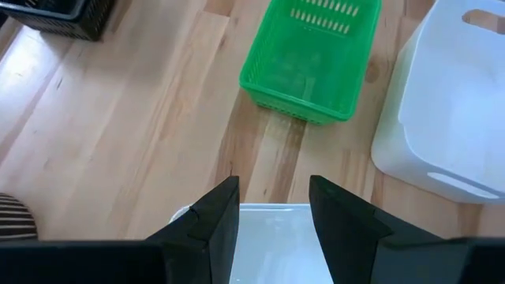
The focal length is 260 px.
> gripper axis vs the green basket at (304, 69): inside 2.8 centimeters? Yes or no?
no
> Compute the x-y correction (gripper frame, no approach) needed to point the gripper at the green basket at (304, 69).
5.1 centimeters to the right and 3.4 centimeters up
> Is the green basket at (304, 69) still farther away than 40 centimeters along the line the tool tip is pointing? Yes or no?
no
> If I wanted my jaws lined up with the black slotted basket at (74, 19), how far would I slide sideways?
20.6 centimeters to the left
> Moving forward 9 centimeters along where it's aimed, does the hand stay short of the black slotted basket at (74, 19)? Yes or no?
yes
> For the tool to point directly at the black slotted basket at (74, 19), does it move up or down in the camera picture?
up
